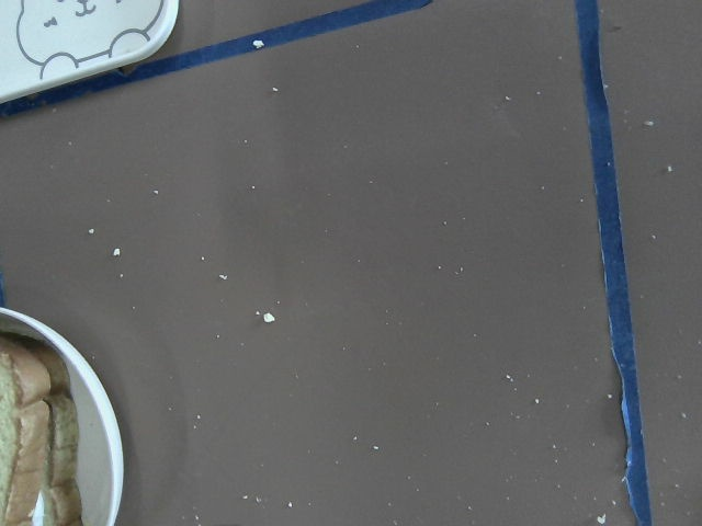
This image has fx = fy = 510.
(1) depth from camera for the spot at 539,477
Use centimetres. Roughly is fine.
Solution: 26
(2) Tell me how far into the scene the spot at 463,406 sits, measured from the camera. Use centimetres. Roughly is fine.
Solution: 27
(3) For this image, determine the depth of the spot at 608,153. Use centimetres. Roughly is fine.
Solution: 25
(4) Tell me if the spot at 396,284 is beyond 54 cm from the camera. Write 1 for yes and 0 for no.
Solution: 0
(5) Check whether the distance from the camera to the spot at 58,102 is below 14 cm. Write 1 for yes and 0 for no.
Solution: 0
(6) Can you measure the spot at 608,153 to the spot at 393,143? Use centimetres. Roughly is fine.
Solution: 11
